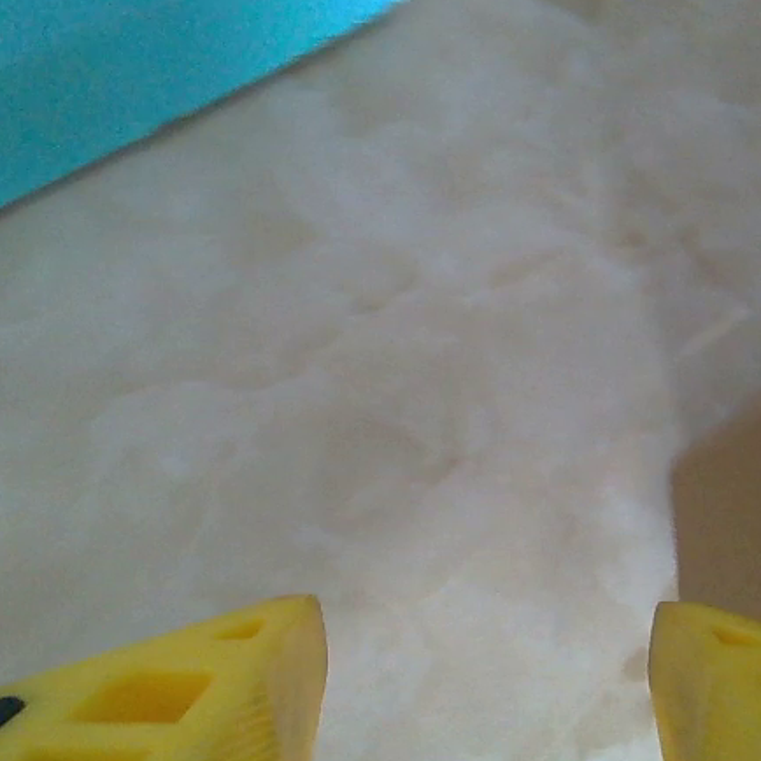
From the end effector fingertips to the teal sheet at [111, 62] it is 14 cm.
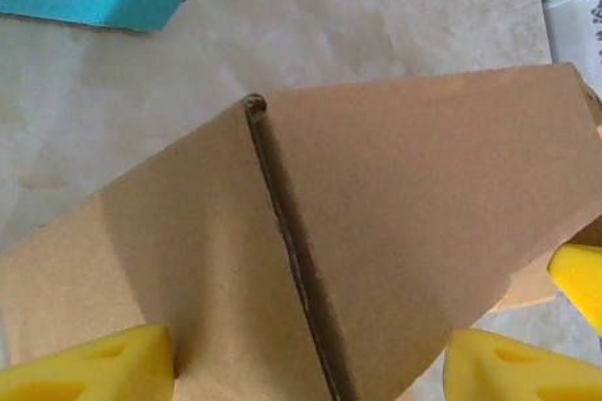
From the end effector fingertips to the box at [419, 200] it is 3 cm.
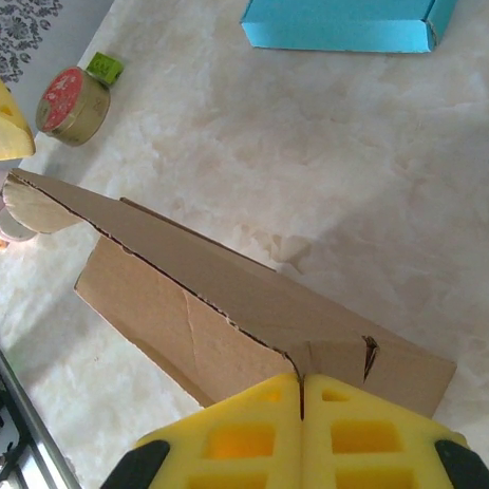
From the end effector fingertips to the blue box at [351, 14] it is 33 cm.
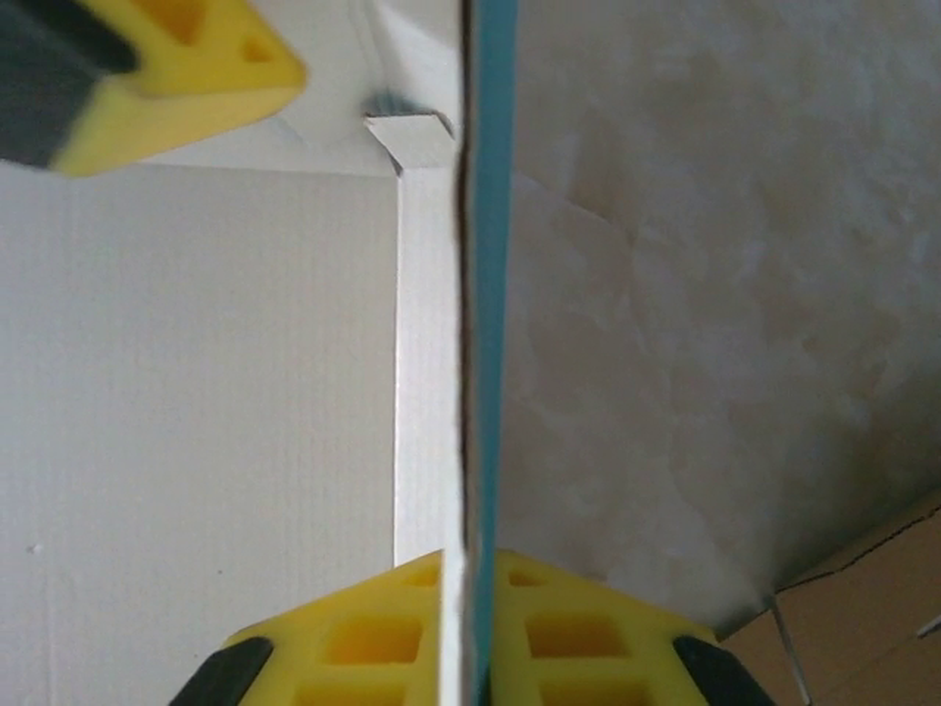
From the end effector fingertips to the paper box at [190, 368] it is 14 cm.
